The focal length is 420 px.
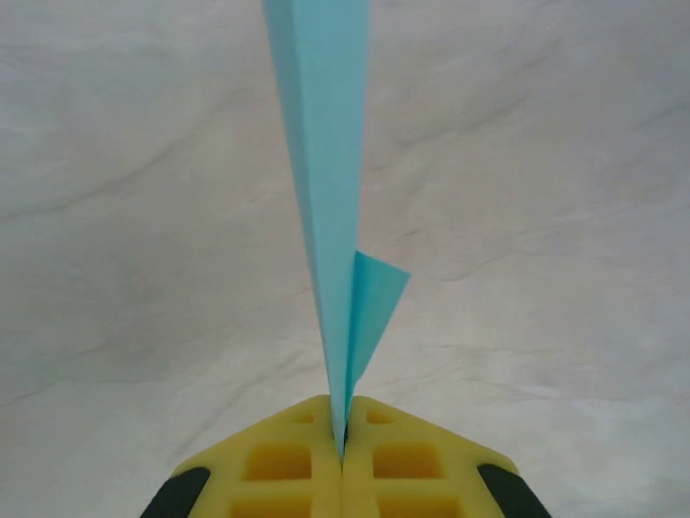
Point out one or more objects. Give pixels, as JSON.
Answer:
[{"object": "paper plane", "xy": [329, 162]}]

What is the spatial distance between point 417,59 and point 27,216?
0.352m

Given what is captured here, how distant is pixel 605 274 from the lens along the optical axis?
361 mm

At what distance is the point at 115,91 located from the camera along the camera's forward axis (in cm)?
33.5

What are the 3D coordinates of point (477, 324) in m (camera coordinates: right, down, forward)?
(0.106, 0.049, 0.325)

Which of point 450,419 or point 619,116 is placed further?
point 619,116

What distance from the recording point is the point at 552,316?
33.9 cm

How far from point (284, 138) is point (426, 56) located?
0.562ft

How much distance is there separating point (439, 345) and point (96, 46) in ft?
1.198

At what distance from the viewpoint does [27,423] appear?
0.252 m

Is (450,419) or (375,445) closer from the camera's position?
(375,445)

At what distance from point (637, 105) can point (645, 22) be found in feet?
0.430

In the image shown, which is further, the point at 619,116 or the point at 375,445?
the point at 619,116

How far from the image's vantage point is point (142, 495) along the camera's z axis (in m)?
0.250

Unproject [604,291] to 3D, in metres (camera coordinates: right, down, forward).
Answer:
(0.225, 0.027, 0.355)

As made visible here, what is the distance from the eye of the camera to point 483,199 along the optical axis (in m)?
0.364

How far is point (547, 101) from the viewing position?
41.6 cm

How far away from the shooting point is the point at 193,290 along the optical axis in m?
0.295
